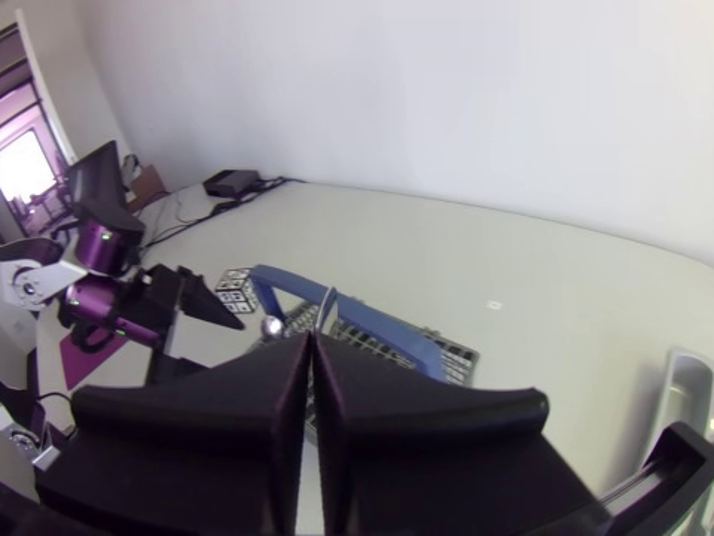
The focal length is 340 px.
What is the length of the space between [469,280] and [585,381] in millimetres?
259

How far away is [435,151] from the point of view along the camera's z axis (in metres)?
0.707

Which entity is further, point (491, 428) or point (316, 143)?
point (316, 143)

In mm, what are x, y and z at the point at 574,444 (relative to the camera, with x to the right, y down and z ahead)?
(255, 201, 288)

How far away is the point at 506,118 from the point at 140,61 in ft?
5.516

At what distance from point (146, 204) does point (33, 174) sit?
864mm

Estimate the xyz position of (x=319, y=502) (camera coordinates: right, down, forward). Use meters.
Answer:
(-0.033, 0.264, 0.312)

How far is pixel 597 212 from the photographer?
1.780 feet

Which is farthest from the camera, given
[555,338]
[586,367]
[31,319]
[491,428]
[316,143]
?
[31,319]

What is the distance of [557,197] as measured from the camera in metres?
0.587

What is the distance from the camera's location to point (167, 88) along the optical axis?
3.977 ft

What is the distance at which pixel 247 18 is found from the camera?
2.379ft

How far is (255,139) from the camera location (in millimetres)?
1068

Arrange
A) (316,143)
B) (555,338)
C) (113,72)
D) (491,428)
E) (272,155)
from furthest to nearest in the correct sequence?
(113,72) > (272,155) > (316,143) > (555,338) > (491,428)

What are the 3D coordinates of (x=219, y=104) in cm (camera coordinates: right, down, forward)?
(-49.4, -60.1, 106.7)

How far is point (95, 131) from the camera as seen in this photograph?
1.856 m

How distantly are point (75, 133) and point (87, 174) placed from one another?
65.52 inches

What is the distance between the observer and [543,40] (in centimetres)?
41.4

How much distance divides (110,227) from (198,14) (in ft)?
3.391

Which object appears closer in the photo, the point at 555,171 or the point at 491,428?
the point at 491,428

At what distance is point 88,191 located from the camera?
0.879 metres

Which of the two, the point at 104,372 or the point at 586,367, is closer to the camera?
the point at 586,367

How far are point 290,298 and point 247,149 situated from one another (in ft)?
2.515
